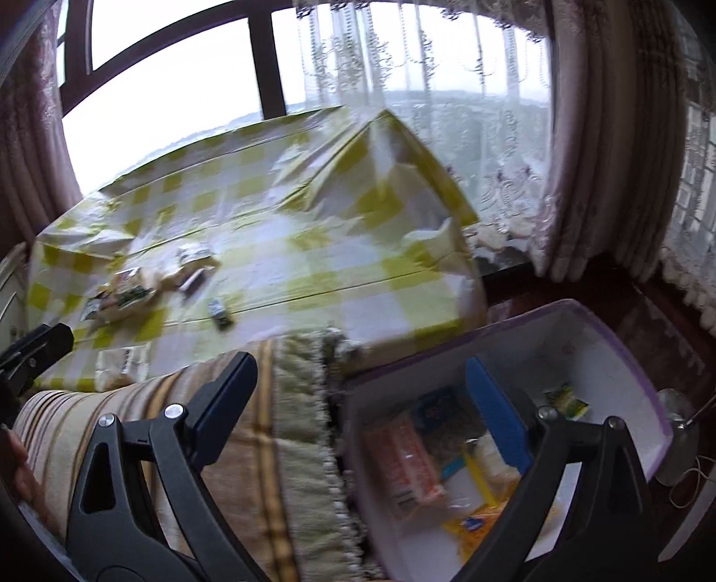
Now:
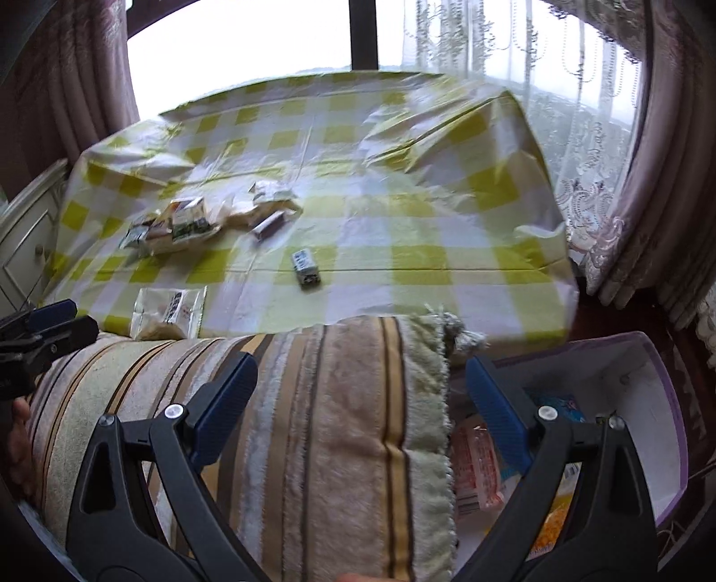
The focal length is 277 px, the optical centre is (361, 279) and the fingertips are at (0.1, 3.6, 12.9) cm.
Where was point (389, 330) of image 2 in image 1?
[264, 348]
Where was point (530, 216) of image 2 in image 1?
[415, 222]
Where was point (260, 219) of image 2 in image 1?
[185, 279]
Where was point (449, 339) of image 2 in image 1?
[329, 349]
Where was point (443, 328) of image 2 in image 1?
[322, 340]
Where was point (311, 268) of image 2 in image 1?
[222, 312]
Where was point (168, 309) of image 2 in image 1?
[121, 363]
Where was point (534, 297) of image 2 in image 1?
[423, 296]
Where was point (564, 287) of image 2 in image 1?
[456, 279]
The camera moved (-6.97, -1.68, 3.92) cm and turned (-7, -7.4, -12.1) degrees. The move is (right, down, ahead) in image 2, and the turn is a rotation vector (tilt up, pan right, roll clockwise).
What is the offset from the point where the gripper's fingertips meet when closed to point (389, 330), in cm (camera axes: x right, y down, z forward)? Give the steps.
Match in image 1: (264, 348)
Lens distortion: too large to triangulate
Depth by eye ≈ 16.7 cm
Right of the camera = (x - centre x) · depth / focal length = (389 - 361) · 16.7 / 277 = 1.7 cm
Down from the camera = (y - centre y) · depth / focal length = (330 - 279) · 16.7 / 277 = 3.1 cm
Offset = (right, down, depth) - fingertips = (1.7, 3.1, 16.7) - (0.1, 3.6, 12.9) = (1.6, -0.5, 3.8) cm
Would the fingertips close on that exact spot? no
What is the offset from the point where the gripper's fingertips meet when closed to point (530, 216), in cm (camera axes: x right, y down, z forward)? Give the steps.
Match in image 1: (415, 222)
Lens distortion: too large to triangulate
Depth by eye ≈ 26.9 cm
Right of the camera ≈ 19.4 cm
Down from the camera ≈ -7.2 cm
Offset = (right, down, depth) - fingertips = (19.4, -7.2, 26.9) - (0.1, 3.6, 12.9) = (19.3, -10.8, 14.0) cm
Would the fingertips close on that exact spot? no
